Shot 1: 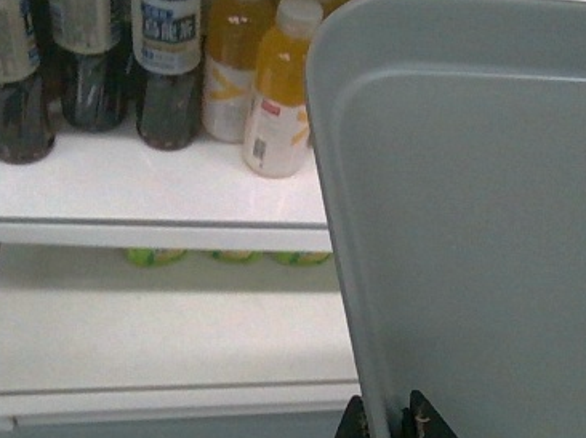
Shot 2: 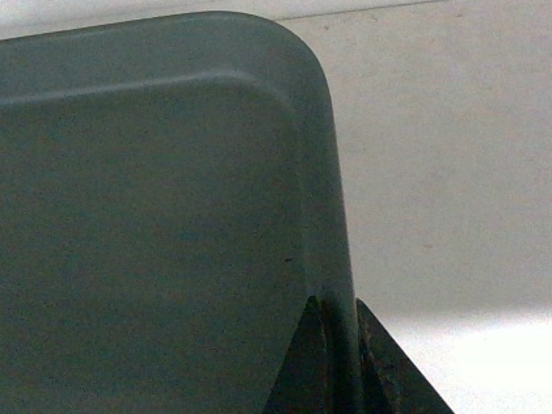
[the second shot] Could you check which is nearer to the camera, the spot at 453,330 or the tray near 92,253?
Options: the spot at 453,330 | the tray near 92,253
the tray near 92,253
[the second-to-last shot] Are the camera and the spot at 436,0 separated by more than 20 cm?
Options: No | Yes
No
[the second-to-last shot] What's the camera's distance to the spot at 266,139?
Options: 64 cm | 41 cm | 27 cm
64 cm
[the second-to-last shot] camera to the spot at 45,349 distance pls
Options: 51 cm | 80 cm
80 cm
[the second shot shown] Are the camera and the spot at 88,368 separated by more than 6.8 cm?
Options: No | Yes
Yes
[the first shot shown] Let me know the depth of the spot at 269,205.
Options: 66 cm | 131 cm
66 cm
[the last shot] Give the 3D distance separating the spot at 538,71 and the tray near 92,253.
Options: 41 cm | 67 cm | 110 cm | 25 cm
25 cm
